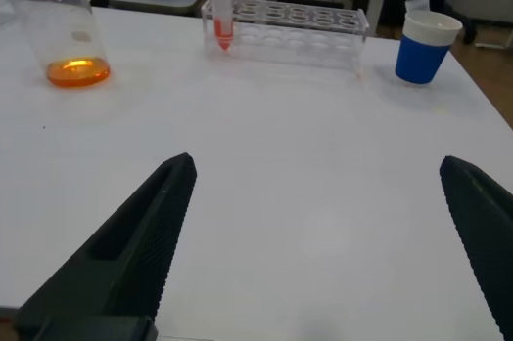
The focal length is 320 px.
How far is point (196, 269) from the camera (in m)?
0.244
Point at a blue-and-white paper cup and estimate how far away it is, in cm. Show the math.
Position in the image: (432, 28)
Edge pixels: (400, 43), (446, 52)
Size in the image = sqrt((446 - 400)**2 + (52 - 43)**2) = 47 px
Physical size ~ 6.4 cm
Distance = focal length * physical size / size in the image = 320 * 6.4 / 47 = 43.6 cm
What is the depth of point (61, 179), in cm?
29.4
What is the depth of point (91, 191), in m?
0.286
